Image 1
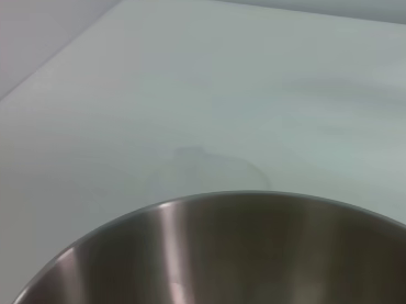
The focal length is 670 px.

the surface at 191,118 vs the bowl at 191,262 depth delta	23 centimetres
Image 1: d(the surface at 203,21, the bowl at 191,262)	45 centimetres
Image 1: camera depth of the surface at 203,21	75 centimetres
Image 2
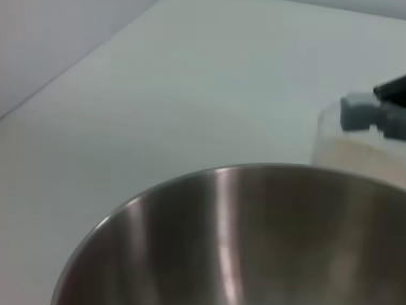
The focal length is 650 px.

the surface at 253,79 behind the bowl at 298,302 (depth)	25 centimetres
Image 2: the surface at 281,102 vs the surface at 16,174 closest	The surface at 16,174
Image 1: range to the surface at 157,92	62 centimetres
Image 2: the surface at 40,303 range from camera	40 centimetres
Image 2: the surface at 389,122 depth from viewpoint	46 centimetres
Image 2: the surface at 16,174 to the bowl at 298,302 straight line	24 centimetres
